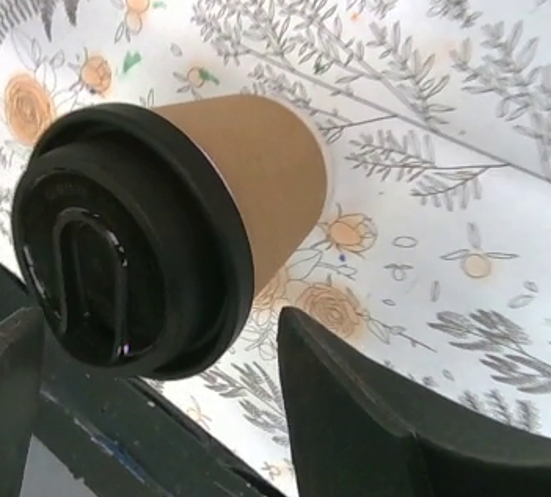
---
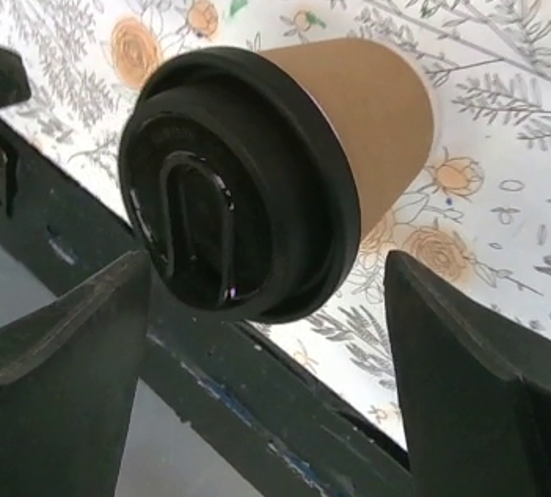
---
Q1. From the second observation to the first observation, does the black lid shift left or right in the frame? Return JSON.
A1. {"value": "left"}

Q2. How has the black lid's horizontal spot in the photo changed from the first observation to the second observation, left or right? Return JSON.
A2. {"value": "right"}

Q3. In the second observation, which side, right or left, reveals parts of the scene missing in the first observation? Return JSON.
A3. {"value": "left"}

